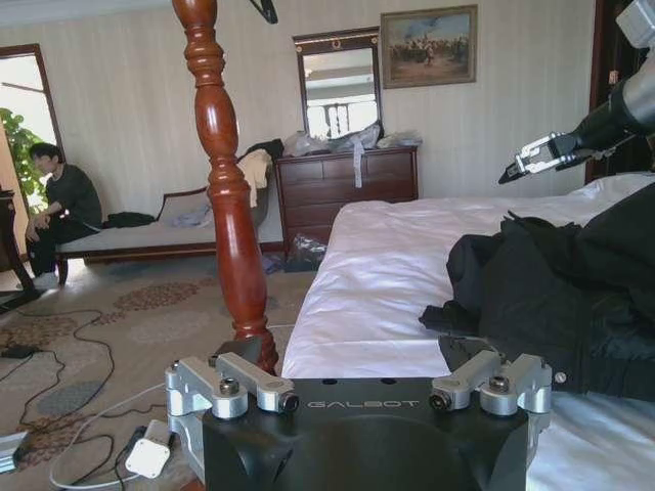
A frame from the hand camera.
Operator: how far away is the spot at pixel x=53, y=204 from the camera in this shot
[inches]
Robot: The spot at pixel x=53, y=204 sits about 126 inches away.
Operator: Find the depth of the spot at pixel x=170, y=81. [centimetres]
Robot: Approximately 372 centimetres.
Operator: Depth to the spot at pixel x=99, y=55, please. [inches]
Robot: The spot at pixel x=99, y=55 sits about 146 inches away.
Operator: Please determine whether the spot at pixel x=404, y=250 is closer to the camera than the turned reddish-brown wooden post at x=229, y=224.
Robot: No.
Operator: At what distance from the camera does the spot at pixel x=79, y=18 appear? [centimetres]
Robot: The depth is 365 centimetres.
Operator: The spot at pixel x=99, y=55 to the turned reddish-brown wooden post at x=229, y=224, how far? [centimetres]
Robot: ~391 centimetres
